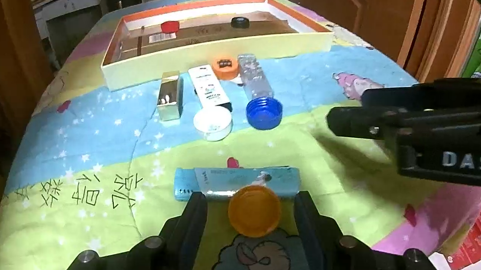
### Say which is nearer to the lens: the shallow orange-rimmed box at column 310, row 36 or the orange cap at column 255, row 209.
Pretty sure it's the orange cap.

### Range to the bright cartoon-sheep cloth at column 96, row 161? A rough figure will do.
Roughly 16 cm from the viewpoint.

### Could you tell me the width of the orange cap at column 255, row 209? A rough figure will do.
That'd be about 3 cm.

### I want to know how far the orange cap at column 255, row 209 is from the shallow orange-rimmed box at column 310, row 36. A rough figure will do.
The distance is about 24 cm.

